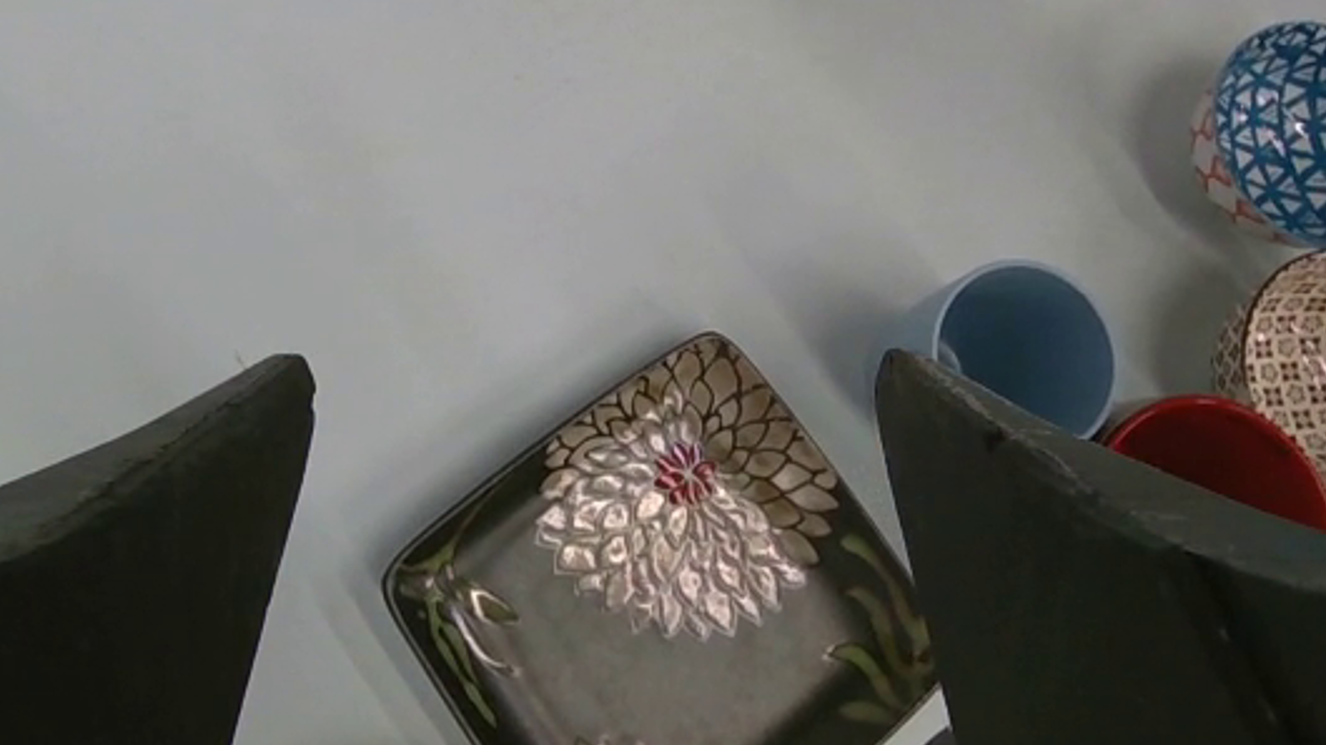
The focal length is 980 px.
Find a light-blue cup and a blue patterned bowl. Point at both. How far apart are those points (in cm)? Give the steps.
Light-blue cup: at (1013, 327), depth ≈ 42.1 cm
Blue patterned bowl: at (1304, 96), depth ≈ 48.5 cm
Gap across the image ≈ 20.6 cm
Depth gap = 48.5 - 42.1 = 6.4 cm
Total distance = sqrt(gap across the image^2 + depth gap^2) = sqrt(20.6^2 + 6.4^2) = 21.6 cm
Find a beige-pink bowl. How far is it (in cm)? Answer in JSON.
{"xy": [1304, 354], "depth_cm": 45.0}
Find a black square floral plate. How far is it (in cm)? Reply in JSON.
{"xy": [663, 623], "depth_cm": 43.7}
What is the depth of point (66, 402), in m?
0.436
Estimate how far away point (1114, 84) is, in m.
0.526
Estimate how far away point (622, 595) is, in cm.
43.8
